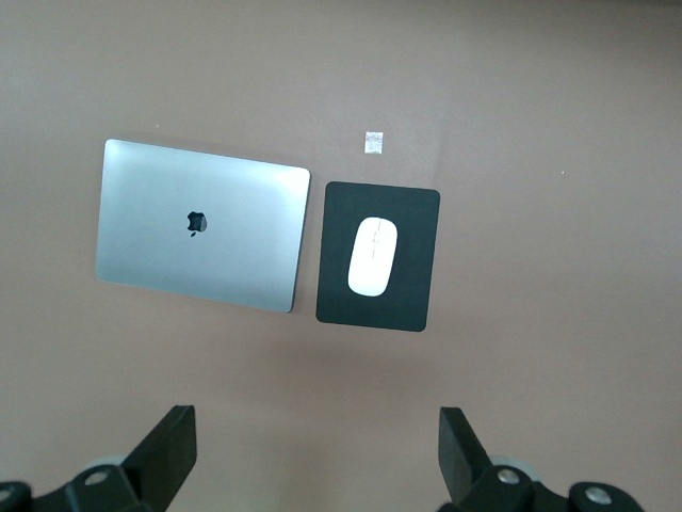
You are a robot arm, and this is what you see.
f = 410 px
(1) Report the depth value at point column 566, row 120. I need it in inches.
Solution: ~22.0 inches
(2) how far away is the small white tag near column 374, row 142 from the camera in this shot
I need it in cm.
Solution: ~57.8 centimetres
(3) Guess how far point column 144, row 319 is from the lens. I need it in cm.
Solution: ~63.3 centimetres
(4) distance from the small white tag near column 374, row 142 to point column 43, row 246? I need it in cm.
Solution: ~52.7 centimetres
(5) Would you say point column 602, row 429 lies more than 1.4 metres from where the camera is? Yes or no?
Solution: No
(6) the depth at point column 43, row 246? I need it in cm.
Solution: ~62.8 centimetres
